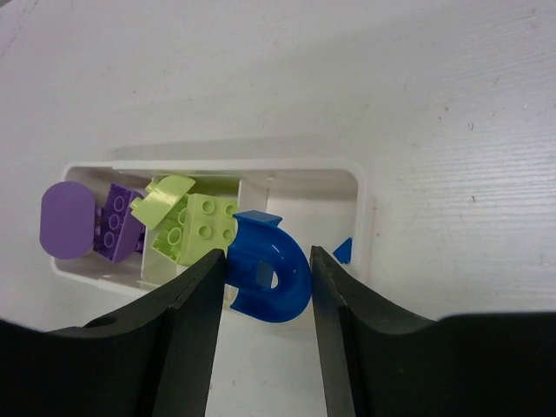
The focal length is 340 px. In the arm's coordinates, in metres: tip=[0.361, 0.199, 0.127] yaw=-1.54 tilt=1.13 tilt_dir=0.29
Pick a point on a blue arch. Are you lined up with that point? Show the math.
Blue arch: pixel (270, 277)
Going straight down, the gripper lands at: (267, 255)
Error right in the image ~ -0.005 m
Error up in the image ~ -0.010 m
Image right, in the arm's axes = (cos(yaw), sin(yaw)) = (cos(-1.54), sin(-1.54)) = (0.031, -1.000)
Image up, in the arm's axes = (-sin(yaw), cos(yaw)) = (1.000, 0.031)
Move = error right * image right + error up * image up = -0.005 * (0.031, -1.000) + (-0.010) * (1.000, 0.031) = (-0.010, 0.005) m
Target = tip + move = (0.361, 0.199) + (-0.010, 0.005) = (0.351, 0.204) m
Distance to move = sqrt((-0.010)**2 + 0.005**2) = 0.011 m
Lined up (within 0.02 m)? 0.011 < 0.02, so yes
